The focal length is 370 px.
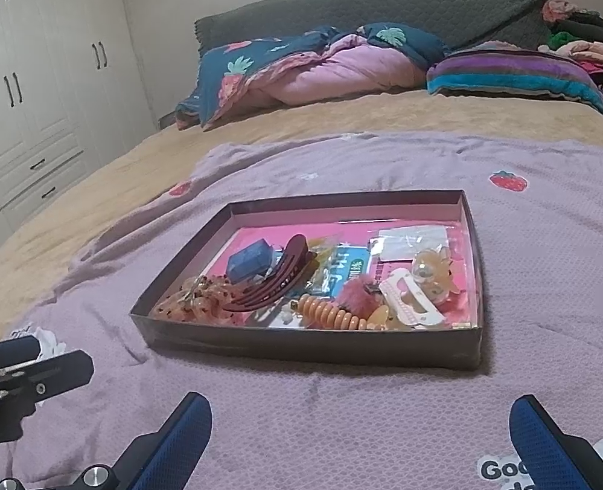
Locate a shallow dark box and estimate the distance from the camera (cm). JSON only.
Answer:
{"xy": [303, 349], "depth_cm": 26.5}

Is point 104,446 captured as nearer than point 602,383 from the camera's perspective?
No

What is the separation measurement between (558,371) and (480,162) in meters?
0.42

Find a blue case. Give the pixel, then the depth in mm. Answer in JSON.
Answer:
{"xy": [249, 260], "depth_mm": 334}

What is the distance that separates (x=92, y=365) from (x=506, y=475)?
24.0 centimetres

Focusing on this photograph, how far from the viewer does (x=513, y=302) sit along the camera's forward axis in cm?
27.0

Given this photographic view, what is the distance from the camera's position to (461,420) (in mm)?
197

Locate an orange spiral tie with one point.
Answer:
[331,314]

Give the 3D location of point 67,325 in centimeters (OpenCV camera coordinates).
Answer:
(-31.6, 9.2, 41.3)

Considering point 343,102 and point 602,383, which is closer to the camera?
point 602,383

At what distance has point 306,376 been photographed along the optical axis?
26.4 cm

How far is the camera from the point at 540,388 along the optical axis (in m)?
0.19

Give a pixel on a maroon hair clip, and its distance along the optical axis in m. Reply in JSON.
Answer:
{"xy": [276, 280], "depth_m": 0.333}

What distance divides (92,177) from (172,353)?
1.35m

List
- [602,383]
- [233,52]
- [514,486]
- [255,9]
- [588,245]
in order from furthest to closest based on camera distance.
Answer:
[255,9] > [233,52] > [588,245] > [602,383] > [514,486]

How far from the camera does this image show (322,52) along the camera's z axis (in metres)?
1.34

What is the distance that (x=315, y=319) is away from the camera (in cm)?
27.9

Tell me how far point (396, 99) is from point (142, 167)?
34.54 inches

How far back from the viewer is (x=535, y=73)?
0.95 meters

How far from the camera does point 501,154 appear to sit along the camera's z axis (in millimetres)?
554

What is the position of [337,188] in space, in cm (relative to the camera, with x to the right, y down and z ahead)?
(5.2, -8.4, 54.0)
